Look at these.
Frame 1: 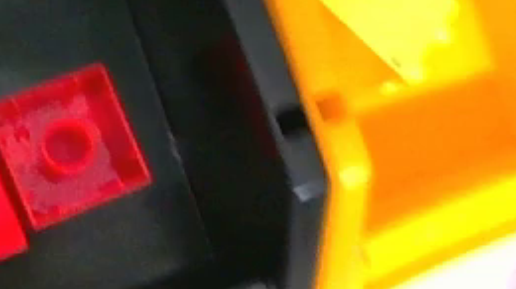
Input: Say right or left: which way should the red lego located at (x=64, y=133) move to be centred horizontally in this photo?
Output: right
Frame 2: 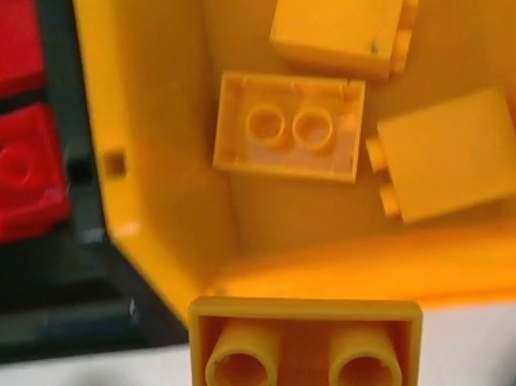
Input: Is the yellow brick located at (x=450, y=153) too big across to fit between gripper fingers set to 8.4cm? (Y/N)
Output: N
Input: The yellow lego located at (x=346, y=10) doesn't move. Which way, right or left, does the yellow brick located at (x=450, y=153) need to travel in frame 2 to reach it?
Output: left
